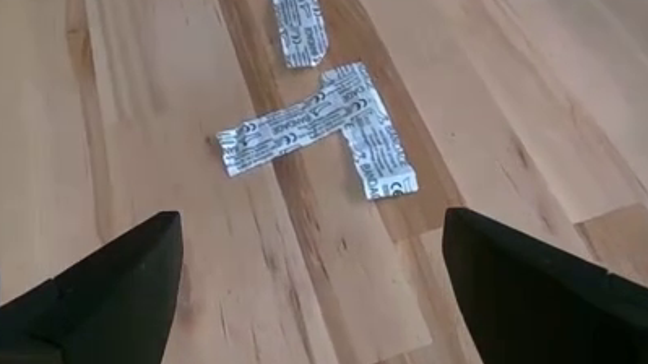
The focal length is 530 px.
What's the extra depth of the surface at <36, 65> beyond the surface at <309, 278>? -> 54 millimeters
